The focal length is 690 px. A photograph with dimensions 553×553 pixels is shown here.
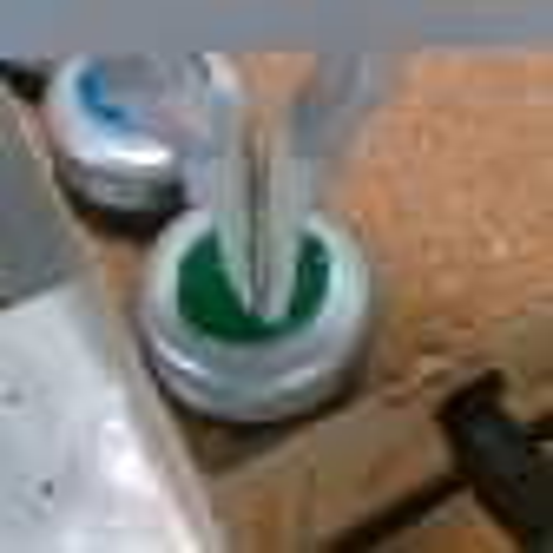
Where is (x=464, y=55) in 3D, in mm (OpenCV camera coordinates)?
(77, -95, 298)

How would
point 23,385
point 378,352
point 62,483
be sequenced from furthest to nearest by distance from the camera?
point 23,385 > point 62,483 > point 378,352

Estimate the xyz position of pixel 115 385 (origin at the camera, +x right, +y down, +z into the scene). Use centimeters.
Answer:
(-16.5, 10.6, 68.3)

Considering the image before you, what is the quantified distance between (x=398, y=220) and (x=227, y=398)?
0.331 ft

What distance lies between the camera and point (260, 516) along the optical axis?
0.27m

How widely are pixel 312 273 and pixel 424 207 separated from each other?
0.08 metres

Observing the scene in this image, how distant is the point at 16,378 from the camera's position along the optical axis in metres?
0.69

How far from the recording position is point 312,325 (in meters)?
0.19

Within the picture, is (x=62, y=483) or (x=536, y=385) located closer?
(x=536, y=385)

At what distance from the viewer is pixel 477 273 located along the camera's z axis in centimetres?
23.8

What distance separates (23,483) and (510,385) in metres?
0.48

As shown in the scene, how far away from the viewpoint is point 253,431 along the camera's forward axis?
0.21 metres

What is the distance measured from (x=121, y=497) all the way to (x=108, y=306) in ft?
1.39

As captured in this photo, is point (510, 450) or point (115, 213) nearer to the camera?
point (115, 213)

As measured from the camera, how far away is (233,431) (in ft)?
0.68

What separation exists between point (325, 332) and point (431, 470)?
0.24 m

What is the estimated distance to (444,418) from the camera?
0.913 feet

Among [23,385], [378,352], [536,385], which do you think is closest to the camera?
[378,352]

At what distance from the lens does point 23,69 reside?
267mm

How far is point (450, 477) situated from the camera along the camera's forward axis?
460 mm

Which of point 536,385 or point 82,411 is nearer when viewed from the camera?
point 536,385

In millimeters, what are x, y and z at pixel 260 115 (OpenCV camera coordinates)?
(-9, -65, 279)
